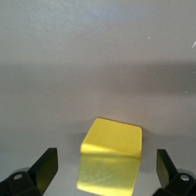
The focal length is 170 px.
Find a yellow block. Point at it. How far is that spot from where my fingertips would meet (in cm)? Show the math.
Where the fingertips would meet: at (108, 153), depth: about 16.4 cm
Yellow block: at (112, 161), depth: about 13.4 cm
Ahead = object depth - fingertip depth = 13.4 - 16.4 = -3.0 cm
Right of the fingertips: about 0.5 cm
Down from the fingertips: about -0.4 cm
Distance = sqrt(ahead^2 + right^2 + down^2) = sqrt((-3.0)^2 + 0.5^2 + (-0.4)^2) = 3.1 cm
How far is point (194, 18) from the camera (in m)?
0.140
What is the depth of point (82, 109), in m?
0.178
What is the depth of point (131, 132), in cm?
16.4
